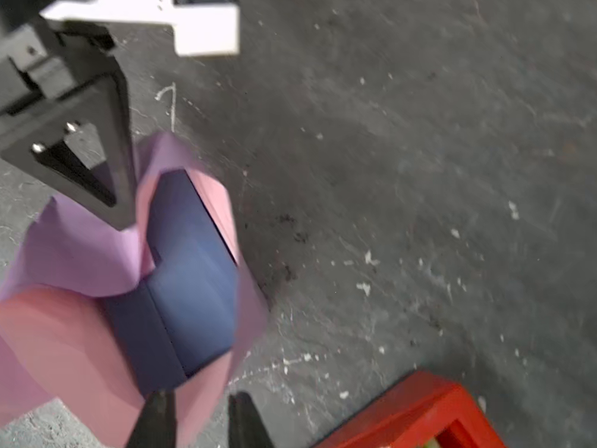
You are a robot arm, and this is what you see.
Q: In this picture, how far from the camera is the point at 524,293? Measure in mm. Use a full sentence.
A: The point at 524,293 lies at roughly 387 mm from the camera.
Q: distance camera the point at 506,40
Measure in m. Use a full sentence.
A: The point at 506,40 appears at a camera distance of 0.434 m.
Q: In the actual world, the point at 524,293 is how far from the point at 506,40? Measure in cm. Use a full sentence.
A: In the real scene, the point at 524,293 and the point at 506,40 are separated by 22.5 cm, point to point.
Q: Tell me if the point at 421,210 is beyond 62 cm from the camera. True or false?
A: false
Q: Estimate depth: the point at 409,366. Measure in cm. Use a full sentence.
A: Looking through the camera, the point at 409,366 is about 36.4 cm away.
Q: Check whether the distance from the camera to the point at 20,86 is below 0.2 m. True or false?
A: true
